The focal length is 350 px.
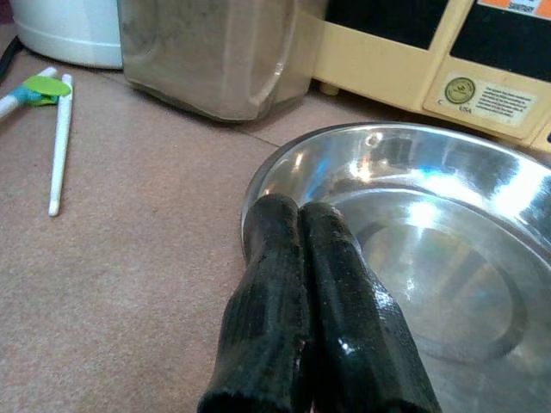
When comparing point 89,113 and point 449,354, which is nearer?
point 449,354

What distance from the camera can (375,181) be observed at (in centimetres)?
20.8

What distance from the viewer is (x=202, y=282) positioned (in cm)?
13.7

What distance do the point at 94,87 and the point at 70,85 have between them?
0.054ft

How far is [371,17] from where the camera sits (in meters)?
0.249

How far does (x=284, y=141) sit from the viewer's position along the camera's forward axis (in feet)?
0.783

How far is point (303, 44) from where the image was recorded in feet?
0.770

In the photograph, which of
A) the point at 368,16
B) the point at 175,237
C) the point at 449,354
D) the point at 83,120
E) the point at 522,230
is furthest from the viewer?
the point at 368,16

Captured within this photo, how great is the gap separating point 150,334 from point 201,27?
0.547ft

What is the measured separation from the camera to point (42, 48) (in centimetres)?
26.3

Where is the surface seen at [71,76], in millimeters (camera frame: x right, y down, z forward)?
(-157, -99, 261)

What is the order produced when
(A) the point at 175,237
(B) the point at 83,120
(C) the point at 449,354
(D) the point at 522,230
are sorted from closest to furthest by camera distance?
(C) the point at 449,354 < (A) the point at 175,237 < (D) the point at 522,230 < (B) the point at 83,120

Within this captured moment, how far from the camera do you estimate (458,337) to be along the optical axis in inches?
5.47

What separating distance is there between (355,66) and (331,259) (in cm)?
24.0

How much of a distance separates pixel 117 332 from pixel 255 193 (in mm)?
77

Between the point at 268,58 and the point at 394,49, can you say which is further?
the point at 394,49

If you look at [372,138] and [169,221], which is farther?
[372,138]

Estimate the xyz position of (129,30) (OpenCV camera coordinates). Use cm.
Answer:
(-9.5, -11.3, 22.0)

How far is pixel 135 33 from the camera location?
0.219 m

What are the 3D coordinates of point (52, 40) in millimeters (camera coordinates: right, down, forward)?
(-169, -124, 258)

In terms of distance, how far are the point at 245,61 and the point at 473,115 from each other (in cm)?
17.2

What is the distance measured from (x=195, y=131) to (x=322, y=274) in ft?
0.611

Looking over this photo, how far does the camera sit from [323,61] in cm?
28.1
